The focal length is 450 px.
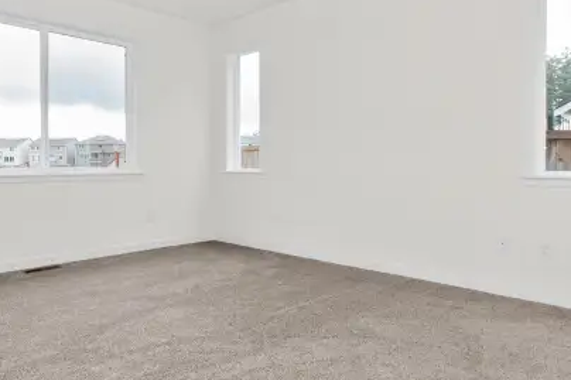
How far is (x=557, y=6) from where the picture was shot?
10.1 ft

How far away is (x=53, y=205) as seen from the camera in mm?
4193

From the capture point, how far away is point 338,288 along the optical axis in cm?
344

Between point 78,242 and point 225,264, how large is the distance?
1489 millimetres

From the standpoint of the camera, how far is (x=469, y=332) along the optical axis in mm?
2570

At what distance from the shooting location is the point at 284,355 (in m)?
2.25

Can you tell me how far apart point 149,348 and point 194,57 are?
387 cm

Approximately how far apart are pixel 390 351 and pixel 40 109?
12.3 feet

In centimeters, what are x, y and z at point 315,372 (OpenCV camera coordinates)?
(13, 81, 207)

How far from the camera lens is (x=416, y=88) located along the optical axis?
3.67 meters

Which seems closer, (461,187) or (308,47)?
(461,187)

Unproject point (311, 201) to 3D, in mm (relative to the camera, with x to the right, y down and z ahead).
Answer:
(255, 105, 4517)

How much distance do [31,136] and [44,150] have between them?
17 cm

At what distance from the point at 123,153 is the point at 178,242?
1.21 metres

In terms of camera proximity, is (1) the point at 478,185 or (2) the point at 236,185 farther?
(2) the point at 236,185

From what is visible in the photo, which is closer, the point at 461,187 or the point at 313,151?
the point at 461,187

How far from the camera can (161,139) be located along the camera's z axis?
16.5ft

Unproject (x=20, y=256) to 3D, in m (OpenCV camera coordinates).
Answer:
(-2.36, 0.59, 3.99)

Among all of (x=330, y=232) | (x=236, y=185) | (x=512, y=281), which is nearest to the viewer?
(x=512, y=281)

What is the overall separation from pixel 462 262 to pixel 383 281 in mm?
610

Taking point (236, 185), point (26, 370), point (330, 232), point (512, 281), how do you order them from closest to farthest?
point (26, 370)
point (512, 281)
point (330, 232)
point (236, 185)

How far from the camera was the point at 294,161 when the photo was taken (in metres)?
4.64

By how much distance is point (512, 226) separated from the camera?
323 centimetres
